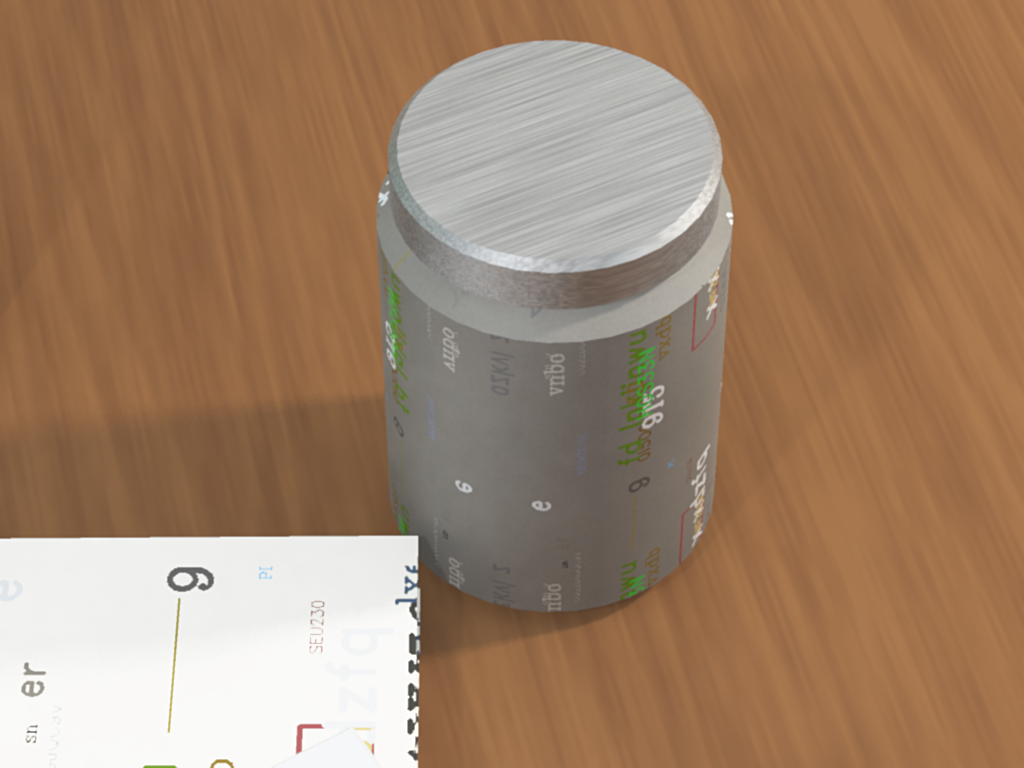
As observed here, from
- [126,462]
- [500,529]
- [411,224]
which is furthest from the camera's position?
[126,462]

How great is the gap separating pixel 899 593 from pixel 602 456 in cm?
9.4

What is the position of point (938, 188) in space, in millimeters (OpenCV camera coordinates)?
(113, -52, 841)

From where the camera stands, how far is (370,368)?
0.798m

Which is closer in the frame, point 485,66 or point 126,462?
point 485,66

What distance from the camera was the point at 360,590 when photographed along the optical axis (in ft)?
2.374

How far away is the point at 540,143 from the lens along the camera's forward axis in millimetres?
681

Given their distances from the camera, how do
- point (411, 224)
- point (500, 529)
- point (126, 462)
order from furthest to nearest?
1. point (126, 462)
2. point (500, 529)
3. point (411, 224)

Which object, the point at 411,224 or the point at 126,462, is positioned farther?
the point at 126,462

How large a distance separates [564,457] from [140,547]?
0.106 m

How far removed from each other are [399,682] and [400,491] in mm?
54

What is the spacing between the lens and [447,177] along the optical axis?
0.674 meters

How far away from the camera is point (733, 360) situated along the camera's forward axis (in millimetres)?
799

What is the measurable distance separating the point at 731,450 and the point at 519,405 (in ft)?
0.355

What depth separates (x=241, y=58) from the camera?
87.6cm

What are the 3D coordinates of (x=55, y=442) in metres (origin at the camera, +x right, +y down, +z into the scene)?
(-0.113, 0.014, 0.781)

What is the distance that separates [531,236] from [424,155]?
0.110 ft

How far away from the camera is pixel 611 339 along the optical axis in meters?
0.671

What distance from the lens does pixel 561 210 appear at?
0.668 metres

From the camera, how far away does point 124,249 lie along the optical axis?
82.6cm

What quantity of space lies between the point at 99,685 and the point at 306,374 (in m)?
0.121

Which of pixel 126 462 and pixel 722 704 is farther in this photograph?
pixel 126 462

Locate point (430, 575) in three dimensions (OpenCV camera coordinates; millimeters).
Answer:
(-19, 46, 753)
